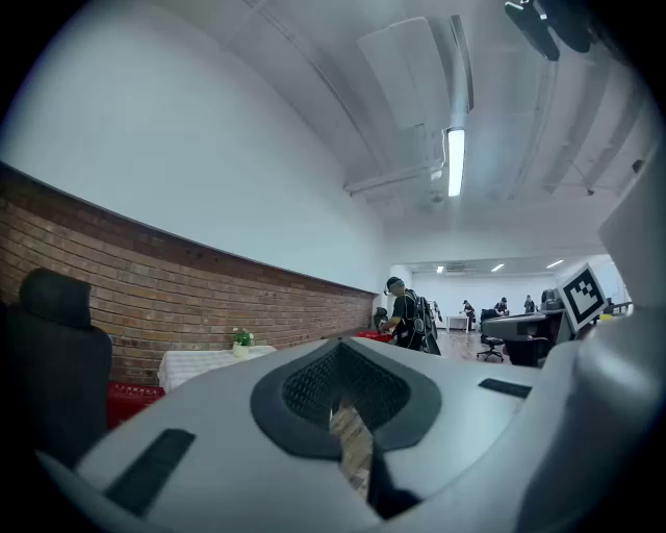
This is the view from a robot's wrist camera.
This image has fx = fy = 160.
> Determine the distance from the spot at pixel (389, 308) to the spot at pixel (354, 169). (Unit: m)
3.10 m
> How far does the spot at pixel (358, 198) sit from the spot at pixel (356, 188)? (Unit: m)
0.40 m
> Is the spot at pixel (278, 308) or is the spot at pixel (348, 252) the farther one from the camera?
the spot at pixel (348, 252)
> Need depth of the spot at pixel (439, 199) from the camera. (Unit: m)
2.19 m
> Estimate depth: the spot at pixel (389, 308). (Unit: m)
3.66 m
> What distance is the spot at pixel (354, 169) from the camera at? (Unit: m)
2.17 m
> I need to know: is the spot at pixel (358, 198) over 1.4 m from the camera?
yes
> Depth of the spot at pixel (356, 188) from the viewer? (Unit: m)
2.14 m
